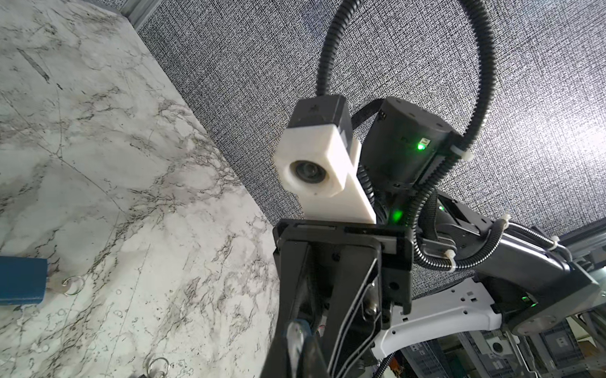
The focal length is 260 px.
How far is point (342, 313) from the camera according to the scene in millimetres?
137

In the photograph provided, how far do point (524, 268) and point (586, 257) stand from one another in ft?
1.72

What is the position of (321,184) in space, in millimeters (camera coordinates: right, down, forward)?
(10, -2, 141)

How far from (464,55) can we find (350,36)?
0.24 metres

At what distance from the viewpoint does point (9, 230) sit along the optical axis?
224 millimetres

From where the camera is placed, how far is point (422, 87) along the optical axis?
609mm

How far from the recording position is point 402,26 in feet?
1.91

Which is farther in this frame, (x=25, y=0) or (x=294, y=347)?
(x=25, y=0)

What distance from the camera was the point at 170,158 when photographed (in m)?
0.47

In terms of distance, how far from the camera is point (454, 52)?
58.3 centimetres

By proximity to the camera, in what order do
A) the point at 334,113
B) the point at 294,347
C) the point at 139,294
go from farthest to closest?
the point at 139,294
the point at 334,113
the point at 294,347

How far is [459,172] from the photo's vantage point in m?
0.65

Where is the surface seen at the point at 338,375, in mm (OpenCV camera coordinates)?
(19, 94, 135)

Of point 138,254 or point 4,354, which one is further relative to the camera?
point 138,254

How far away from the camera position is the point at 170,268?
0.35 m

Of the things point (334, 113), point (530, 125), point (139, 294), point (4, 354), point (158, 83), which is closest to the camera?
point (334, 113)

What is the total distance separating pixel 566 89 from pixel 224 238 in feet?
2.47

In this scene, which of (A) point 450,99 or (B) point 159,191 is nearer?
(B) point 159,191

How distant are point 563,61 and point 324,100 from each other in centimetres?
68.7

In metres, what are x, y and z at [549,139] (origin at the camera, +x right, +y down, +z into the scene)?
(0.541, -0.101, 0.605)

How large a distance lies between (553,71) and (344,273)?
2.284 ft

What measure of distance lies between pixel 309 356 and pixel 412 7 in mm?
673

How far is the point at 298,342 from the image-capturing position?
0.08m
